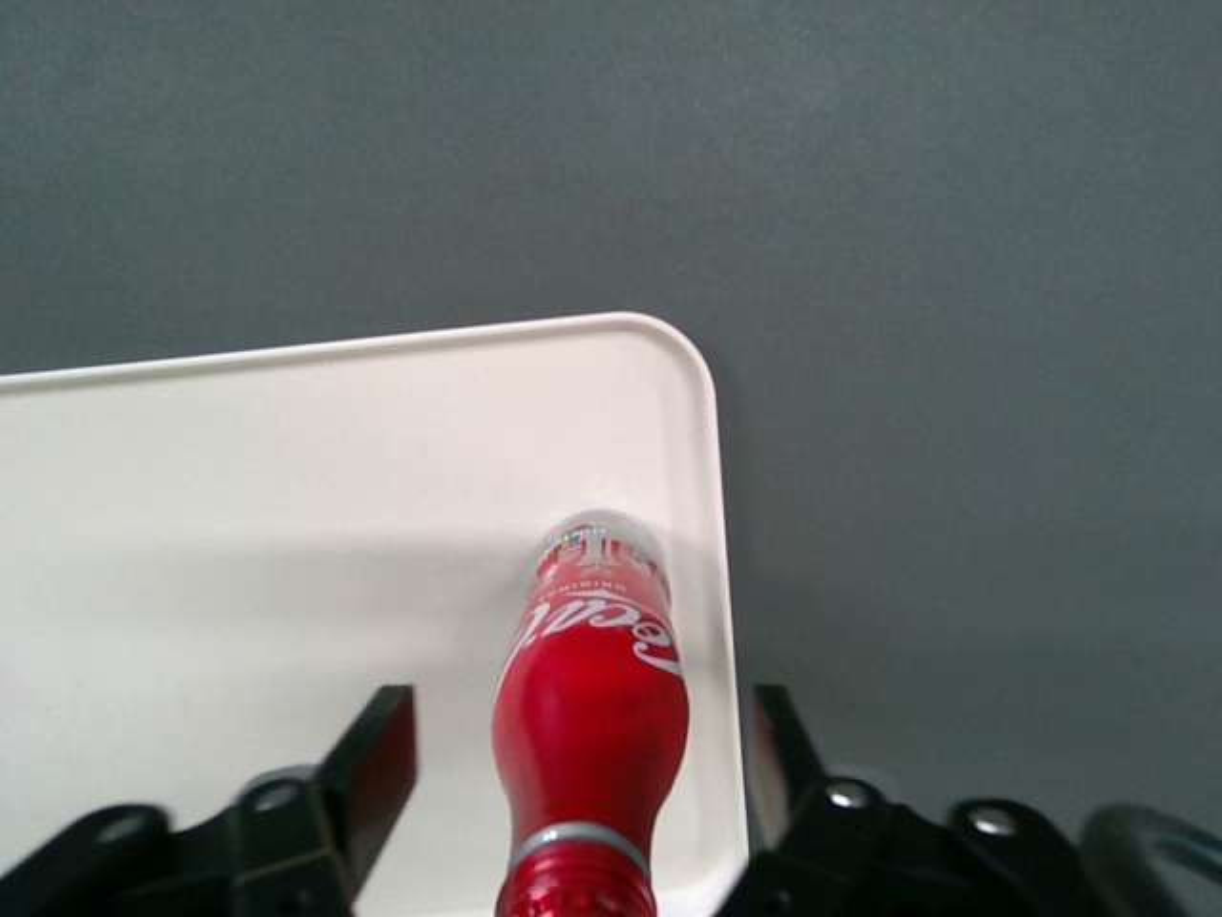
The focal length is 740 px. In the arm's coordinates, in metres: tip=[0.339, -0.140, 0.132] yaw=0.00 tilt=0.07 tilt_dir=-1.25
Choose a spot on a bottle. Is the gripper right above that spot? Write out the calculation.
Bottle: pixel (592, 696)
Where the gripper would land: (573, 712)
Offset right in the picture: about 0.004 m
Offset up in the picture: about 0.005 m
Picture right, in the arm's axes = (cos(yaw), sin(yaw)) = (cos(0.00), sin(0.00)) = (1.000, 0.000)
Picture up, in the arm's axes = (-sin(yaw), cos(yaw)) = (0.000, 1.000)
Move = offset right * picture right + offset up * picture up = 0.004 * (1.000, 0.000) + 0.005 * (0.000, 1.000) = (0.004, 0.005) m
New position = tip + move = (0.339, -0.140) + (0.004, 0.005) = (0.343, -0.135) m
Distance to move = sqrt(0.004^2 + 0.005^2) = 0.006 m
Lined up (within 0.02 m)? 0.006 < 0.02, so yes
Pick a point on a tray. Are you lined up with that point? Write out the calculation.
Tray: pixel (249, 539)
Where the gripper would land: (573, 712)
Offset right in the picture: about -0.132 m
Offset up in the picture: about 0.000 m
Picture right, in the arm's axes = (cos(yaw), sin(yaw)) = (cos(0.00), sin(0.00)) = (1.000, 0.000)
Picture up, in the arm's axes = (-sin(yaw), cos(yaw)) = (0.000, 1.000)
Move = offset right * picture right + offset up * picture up = -0.132 * (1.000, 0.000) + 0.000 * (0.000, 1.000) = (-0.132, 0.000) m
New position = tip + move = (0.339, -0.140) + (-0.132, 0.000) = (0.207, -0.140) m
Distance to move = sqrt((-0.132)^2 + 0.000^2) = 0.132 m
Lined up (within 0.02 m)? 0.132 >= 0.02, so no
